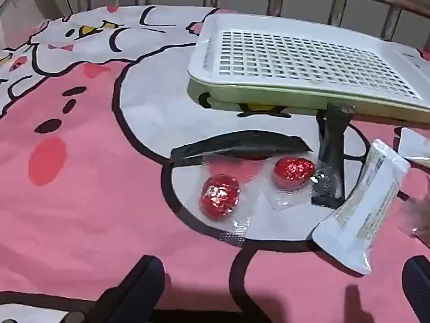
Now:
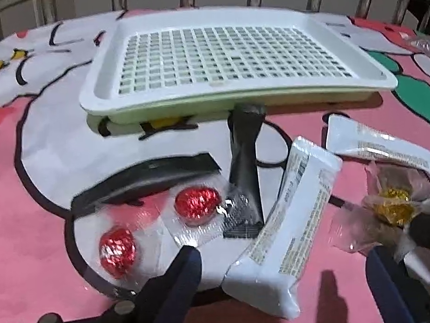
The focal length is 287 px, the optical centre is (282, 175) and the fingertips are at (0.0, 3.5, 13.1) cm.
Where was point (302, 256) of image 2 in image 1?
[376, 227]
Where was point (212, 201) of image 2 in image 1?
[309, 170]
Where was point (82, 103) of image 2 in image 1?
[191, 71]
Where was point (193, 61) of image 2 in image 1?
[285, 62]
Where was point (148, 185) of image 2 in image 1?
[248, 150]
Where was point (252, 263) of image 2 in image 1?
[335, 225]
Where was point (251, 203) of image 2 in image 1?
[337, 181]
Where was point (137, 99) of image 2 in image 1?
[240, 80]
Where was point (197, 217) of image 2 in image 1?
[294, 181]
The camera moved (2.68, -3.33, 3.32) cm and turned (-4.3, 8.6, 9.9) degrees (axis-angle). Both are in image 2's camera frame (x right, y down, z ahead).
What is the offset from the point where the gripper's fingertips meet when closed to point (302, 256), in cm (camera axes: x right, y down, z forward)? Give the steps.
Match in image 1: (376, 227)
Lens distortion: small
Without the rotation = (376, 227) rotated by (4.3, -8.6, -9.9) degrees = (335, 191)
Parallax in y = 191 − 256 = -65 px
Pixels from centre = 191 − 175 = 16 px
Depth = (focal length × move down − pixels from centre × move ahead) ÷ parallax = (287 × (-3.33) − 16 × 3.32) ÷ (-65) = (-955.71 − 53.12) ÷ (-65) = -1008.83 ÷ (-65) = 15.5 cm
Right of the camera = (x − centre x) × depth ÷ focal length = (302 − 282) × 15.5 ÷ 287 = 1.1 cm
Down from the camera = (y − centre y) × depth ÷ focal length = (256 − 175) × 15.5 ÷ 287 = 4.4 cm
Offset = (right, down, depth) − fingertips = (1.1, 4.4, 15.5) − (0.0, 3.5, 13.1) = (1.1, 0.9, 2.4) cm
Would the fingertips close on that exact spot? no
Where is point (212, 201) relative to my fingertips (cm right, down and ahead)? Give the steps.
Match in image 1: (309, 170)
Lens distortion: small
Without the rotation = (309, 170) rotated by (4.3, -8.6, -9.9) degrees = (263, 148)
Parallax in y = 148 − 201 = -53 px
Pixels from centre = 148 − 175 = -27 px
Depth = (focal length × move down − pixels from centre × move ahead) ÷ parallax = (287 × (-3.33) − (-27) × 3.32) ÷ (-53) = (-955.71 − (-89.64)) ÷ (-53) = -866.07 ÷ (-53) = 16.3 cm
Right of the camera = (x − centre x) × depth ÷ focal length = (212 − 282) × 16.3 ÷ 287 = -4.0 cm
Down from the camera = (y − centre y) × depth ÷ focal length = (201 − 175) × 16.3 ÷ 287 = 1.5 cm
Offset = (right, down, depth) − fingertips = (-4.0, 1.5, 16.3) − (0.0, 3.5, 13.1) = (-4.0, -2.0, 3.2) cm
Would the fingertips close on that exact spot? no
